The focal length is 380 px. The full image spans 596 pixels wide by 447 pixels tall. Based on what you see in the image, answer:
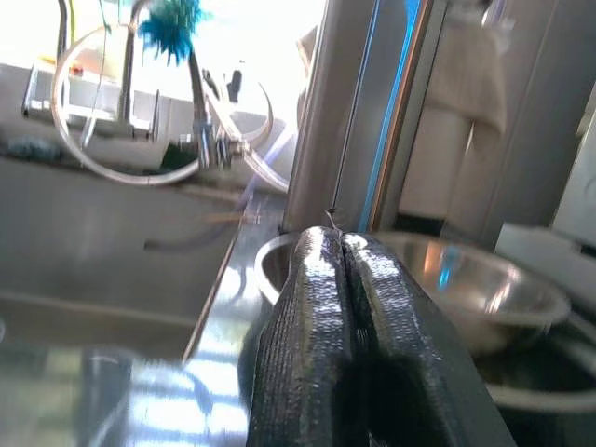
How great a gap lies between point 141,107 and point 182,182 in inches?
5.19

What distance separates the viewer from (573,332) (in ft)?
0.649

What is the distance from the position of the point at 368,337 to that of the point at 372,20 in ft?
1.057

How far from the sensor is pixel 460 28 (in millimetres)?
444

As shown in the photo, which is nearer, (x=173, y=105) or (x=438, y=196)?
(x=438, y=196)

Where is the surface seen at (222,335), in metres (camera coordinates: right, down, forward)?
(-0.041, 0.064, 0.195)

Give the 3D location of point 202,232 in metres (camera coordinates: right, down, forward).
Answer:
(-0.149, 0.024, 0.568)

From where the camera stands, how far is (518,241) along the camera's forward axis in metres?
0.536

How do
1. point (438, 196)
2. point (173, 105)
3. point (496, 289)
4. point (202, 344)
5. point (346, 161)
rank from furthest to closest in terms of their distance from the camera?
point (173, 105)
point (438, 196)
point (346, 161)
point (496, 289)
point (202, 344)

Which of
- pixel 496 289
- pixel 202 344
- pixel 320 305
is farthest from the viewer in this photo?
pixel 496 289

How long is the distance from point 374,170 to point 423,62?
10.2 centimetres

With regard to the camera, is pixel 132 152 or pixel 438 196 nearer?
pixel 438 196

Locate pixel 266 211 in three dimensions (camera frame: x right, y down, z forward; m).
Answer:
(-0.040, -0.007, 0.469)

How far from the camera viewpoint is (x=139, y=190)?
1.811 ft

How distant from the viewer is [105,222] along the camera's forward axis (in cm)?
56.1

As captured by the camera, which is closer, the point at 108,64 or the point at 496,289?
the point at 496,289

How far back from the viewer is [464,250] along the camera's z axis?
26.9 cm

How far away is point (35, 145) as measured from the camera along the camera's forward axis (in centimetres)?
54.4

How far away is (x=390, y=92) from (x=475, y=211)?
1.357 feet

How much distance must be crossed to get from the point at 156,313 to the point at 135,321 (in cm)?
3.4

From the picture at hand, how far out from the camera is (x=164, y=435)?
0.128m

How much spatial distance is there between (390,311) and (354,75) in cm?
30.2

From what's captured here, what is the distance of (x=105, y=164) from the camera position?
562 mm
